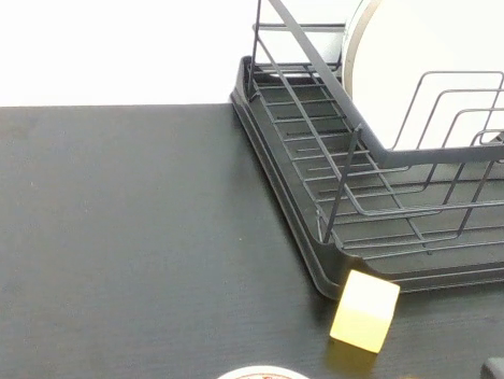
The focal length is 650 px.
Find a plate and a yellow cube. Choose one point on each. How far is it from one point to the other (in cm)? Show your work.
Plate: pixel (445, 50), depth ≈ 58.2 cm
Yellow cube: pixel (365, 308), depth ≈ 44.1 cm
Difference in the image plane ≈ 23.4 cm
Depth difference = 58.2 - 44.1 = 14.1 cm
Total distance = √(difference in the image plane² + depth difference²) = √(23.4² + 14.1²) = 27.3 cm
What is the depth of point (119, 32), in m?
0.613
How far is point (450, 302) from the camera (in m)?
0.507
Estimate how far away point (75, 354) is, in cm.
42.2
